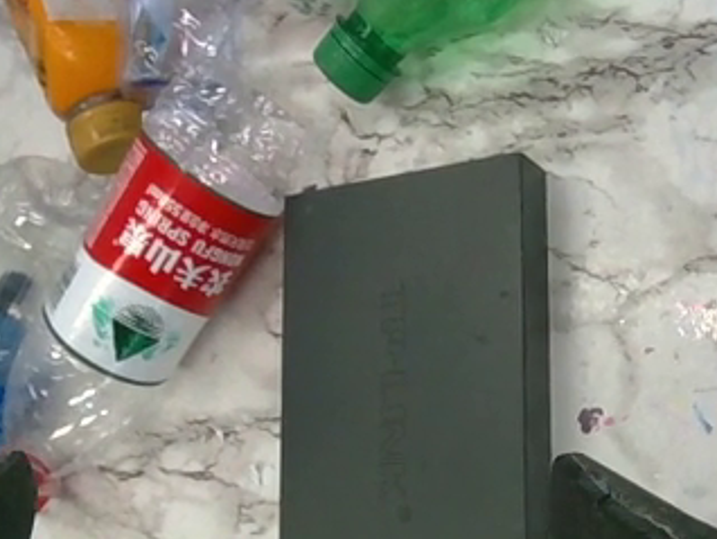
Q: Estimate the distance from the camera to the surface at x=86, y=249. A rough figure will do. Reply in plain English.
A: It's roughly 35 centimeters from the lens.
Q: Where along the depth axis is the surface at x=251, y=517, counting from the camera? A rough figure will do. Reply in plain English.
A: Around 37 centimeters.
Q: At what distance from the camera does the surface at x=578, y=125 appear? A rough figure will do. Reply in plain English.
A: The camera is 32 centimeters from the surface at x=578, y=125.
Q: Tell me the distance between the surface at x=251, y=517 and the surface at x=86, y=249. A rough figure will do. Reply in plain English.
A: Close to 13 centimeters.
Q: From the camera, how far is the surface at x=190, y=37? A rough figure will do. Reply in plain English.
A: The depth is 39 centimeters.
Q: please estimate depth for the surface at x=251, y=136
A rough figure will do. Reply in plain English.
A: Estimated at 34 centimeters.
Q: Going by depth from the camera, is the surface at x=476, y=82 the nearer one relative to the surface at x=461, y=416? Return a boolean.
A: False
